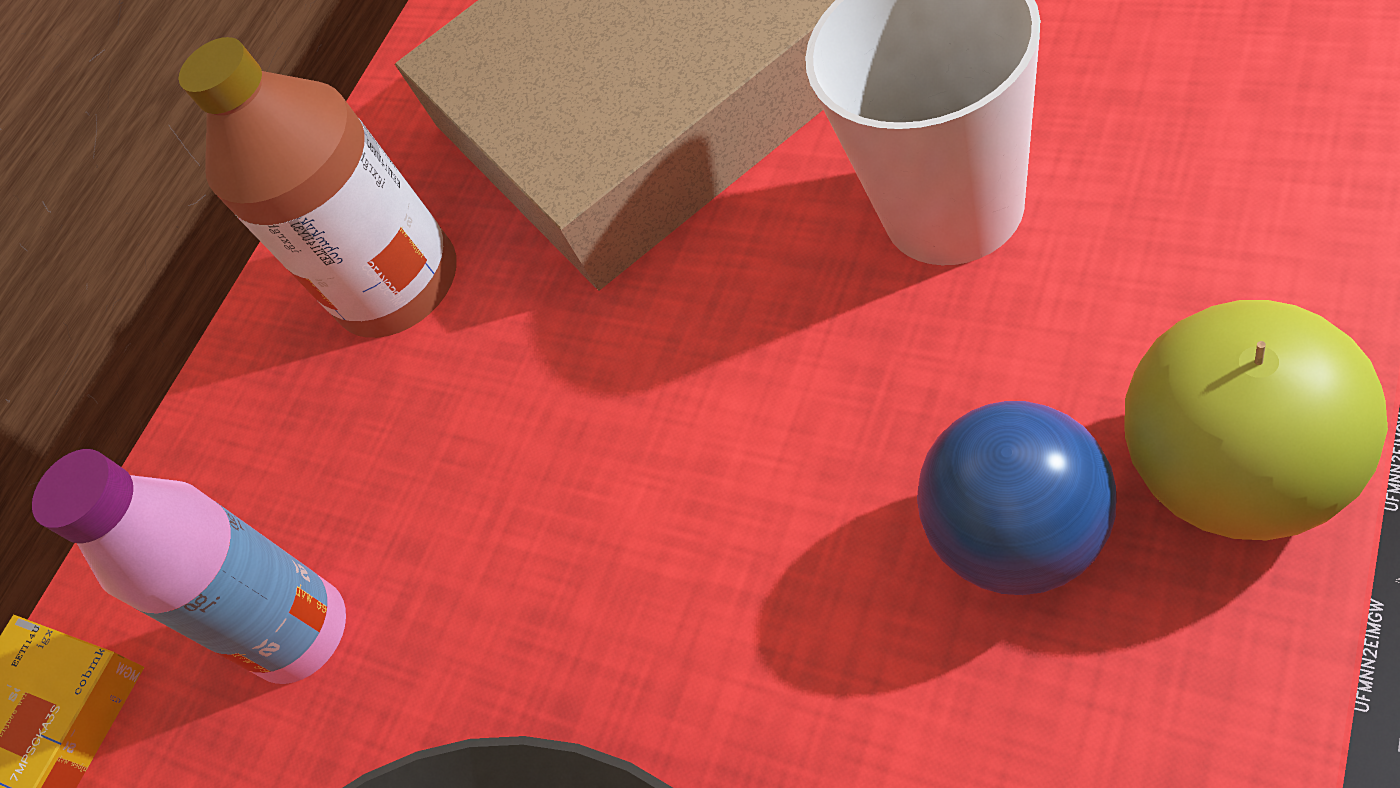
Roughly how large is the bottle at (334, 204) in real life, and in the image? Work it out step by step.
Real size ~ 15.9 cm
Opposite edges: (192, 53), (433, 309)
Apparent size = sqrt((433 - 192)**2 + (309 - 53)**2) = 352 px
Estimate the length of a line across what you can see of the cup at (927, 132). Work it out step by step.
Real size ~ 7.6 cm
Opposite edges: (835, 132), (1030, 132)
Apparent size = 1030 - 835 = 195 px
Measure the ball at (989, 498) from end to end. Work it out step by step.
Real size ~ 6.5 cm
Opposite edges: (917, 498), (1115, 498)
Apparent size = 1115 - 917 = 198 px
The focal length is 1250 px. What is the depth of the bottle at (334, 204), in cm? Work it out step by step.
Depth = focal length * real size / apparent size = 1250 * 15.9 / 352 = 56.5 cm
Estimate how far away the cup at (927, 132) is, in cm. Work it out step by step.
Depth = focal length * real size / apparent size = 1250 * 7.6 / 195 = 48.7 cm
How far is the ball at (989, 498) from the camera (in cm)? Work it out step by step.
Depth = focal length * real size / apparent size = 1250 * 6.5 / 198 = 41.0 cm
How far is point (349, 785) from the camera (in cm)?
44.5
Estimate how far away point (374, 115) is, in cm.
70.4
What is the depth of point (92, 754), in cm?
53.6
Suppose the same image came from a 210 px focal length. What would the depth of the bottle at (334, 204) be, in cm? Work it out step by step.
Depth = focal length * real size / apparent size = 210 * 15.9 / 352 = 9.5 cm
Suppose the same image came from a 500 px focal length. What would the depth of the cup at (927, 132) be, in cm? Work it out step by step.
Depth = focal length * real size / apparent size = 500 * 7.6 / 195 = 19.5 cm
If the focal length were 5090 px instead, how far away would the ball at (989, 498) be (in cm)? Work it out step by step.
Depth = focal length * real size / apparent size = 5090 * 6.5 / 198 = 167.1 cm
